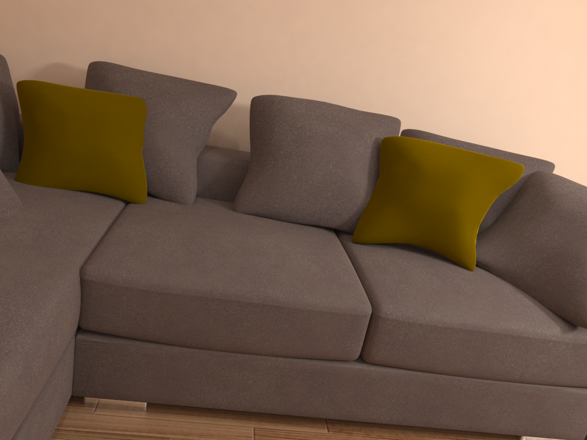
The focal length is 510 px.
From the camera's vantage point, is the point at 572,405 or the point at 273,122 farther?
the point at 273,122

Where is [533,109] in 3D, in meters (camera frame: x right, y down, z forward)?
(1.46, -0.67, 3.09)

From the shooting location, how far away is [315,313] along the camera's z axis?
175cm

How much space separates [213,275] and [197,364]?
0.33 metres

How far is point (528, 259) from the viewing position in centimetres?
212

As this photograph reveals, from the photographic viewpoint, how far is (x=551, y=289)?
202cm

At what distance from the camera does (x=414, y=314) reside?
1805mm

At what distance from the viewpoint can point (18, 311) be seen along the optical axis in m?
1.34

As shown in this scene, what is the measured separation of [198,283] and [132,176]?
0.81m

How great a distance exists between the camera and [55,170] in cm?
217

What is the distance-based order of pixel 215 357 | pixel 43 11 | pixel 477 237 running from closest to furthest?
pixel 215 357 → pixel 477 237 → pixel 43 11

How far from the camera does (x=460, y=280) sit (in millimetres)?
2082

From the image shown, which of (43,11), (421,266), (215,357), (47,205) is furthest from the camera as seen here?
(43,11)

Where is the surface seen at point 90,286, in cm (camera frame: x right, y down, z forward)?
(-66, 22, 164)

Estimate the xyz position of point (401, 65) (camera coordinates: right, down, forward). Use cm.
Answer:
(62, -89, 292)

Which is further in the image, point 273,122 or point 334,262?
point 273,122

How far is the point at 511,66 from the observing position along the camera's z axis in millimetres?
2986

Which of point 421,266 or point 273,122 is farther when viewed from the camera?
point 273,122

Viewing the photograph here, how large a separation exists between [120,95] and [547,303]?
2060 mm

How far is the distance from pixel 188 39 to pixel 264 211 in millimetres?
1108

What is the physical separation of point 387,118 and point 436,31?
0.70 m

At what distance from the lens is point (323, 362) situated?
1.84 metres

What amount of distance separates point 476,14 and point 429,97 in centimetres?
51
